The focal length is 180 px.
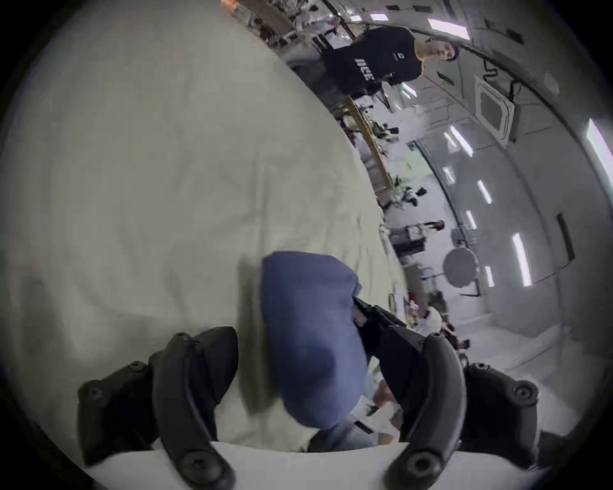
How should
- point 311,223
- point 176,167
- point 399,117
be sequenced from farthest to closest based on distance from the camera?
point 399,117 > point 311,223 > point 176,167

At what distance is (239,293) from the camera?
0.433ft

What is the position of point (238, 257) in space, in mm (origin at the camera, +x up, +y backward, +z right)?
(-9, -139, -55)

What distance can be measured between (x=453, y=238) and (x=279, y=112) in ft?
18.31

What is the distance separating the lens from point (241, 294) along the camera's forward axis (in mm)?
133

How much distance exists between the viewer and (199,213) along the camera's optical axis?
0.12m

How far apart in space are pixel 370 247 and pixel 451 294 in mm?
5316

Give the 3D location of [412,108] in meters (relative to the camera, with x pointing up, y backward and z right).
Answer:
(5.093, -4.744, 3.915)

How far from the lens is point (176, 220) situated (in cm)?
9.8

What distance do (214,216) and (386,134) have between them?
4808 mm

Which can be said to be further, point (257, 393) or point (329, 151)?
point (329, 151)

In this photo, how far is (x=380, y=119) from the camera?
539.0 centimetres

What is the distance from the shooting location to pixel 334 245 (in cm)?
31.3

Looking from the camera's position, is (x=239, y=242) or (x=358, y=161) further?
(x=358, y=161)

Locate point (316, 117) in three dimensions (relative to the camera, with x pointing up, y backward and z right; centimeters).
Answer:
(43.4, -51.5, 3.4)

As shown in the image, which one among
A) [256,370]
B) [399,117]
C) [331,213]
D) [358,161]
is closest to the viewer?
[256,370]

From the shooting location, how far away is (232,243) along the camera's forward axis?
13.7cm

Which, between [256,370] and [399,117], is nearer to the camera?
[256,370]

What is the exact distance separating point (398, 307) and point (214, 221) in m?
0.81

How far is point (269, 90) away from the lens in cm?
27.1

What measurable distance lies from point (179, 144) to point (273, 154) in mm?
135

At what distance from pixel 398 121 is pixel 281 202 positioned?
743.0 centimetres

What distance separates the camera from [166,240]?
91mm
